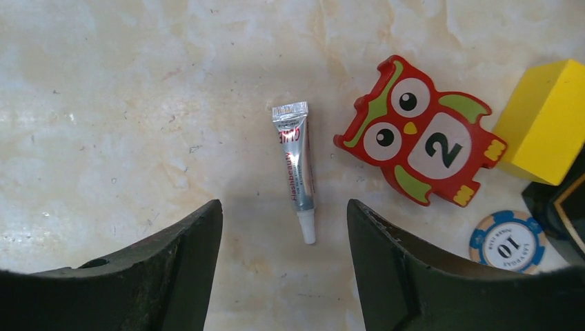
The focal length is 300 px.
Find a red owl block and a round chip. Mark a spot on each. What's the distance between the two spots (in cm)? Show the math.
Red owl block: pixel (415, 134), depth ≈ 13.6 cm
Round chip: pixel (508, 239), depth ≈ 15.8 cm
Difference across the image ≈ 8.1 cm
Depth difference = 15.8 − 13.6 = 2.2 cm
Total distance = √(difference across the image² + depth difference²) = √(8.1² + 2.2²) = 8.4 cm
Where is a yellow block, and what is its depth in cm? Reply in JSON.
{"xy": [541, 123], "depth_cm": 12.9}
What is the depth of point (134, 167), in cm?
15.6
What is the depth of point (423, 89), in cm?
13.3
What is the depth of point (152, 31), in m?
0.147
